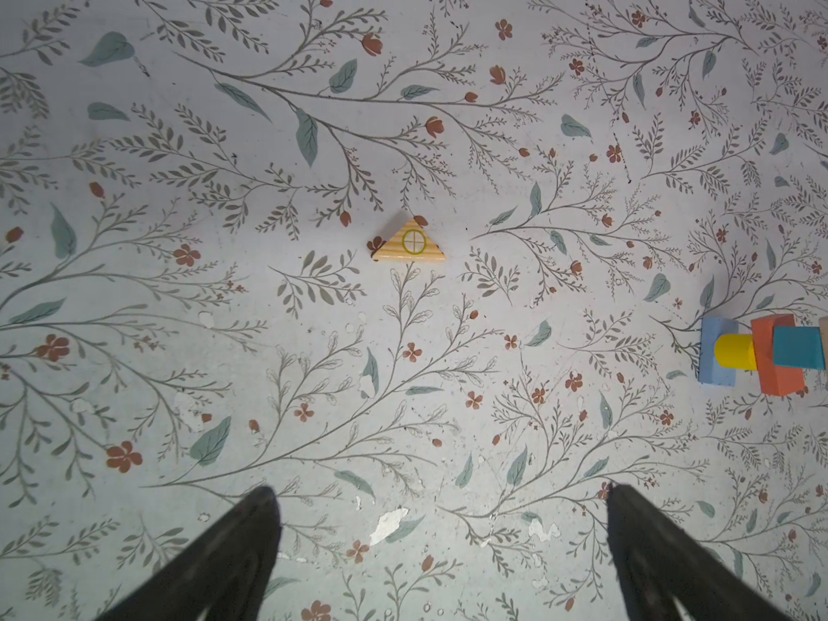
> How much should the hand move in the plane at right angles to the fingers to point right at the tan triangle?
Left 2.6 centimetres; up 0.8 centimetres.
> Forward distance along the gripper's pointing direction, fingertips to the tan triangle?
About 19.1 centimetres.
